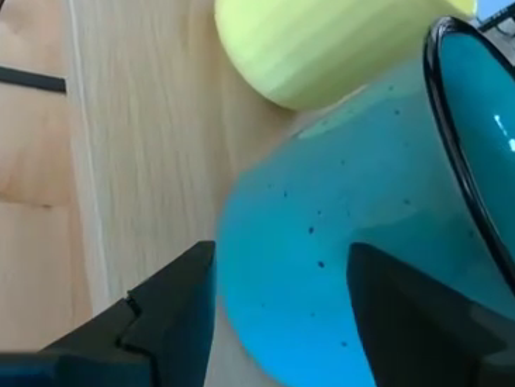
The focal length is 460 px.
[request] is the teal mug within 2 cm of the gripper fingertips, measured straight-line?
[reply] nope
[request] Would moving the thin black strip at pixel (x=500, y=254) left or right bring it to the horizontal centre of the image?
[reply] left
